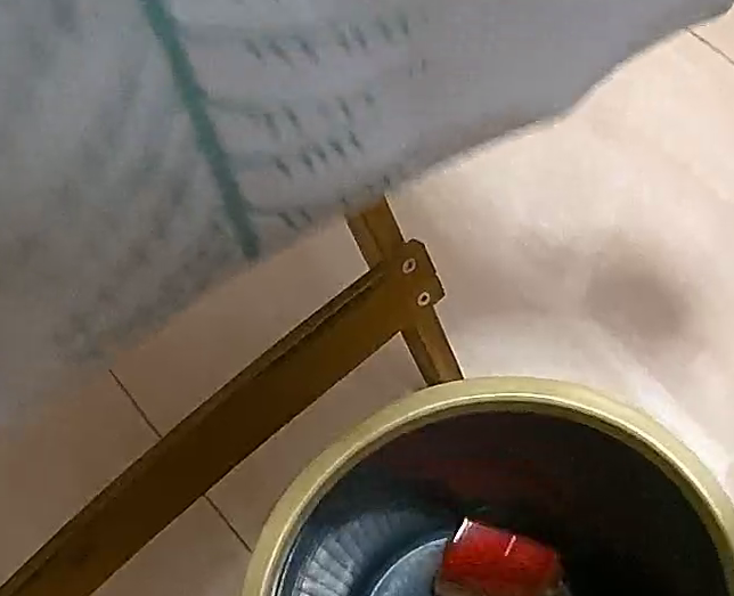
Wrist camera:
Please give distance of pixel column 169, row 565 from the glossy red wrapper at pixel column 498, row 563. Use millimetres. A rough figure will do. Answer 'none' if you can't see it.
About 266 millimetres.

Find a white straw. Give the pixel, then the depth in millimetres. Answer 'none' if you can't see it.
none

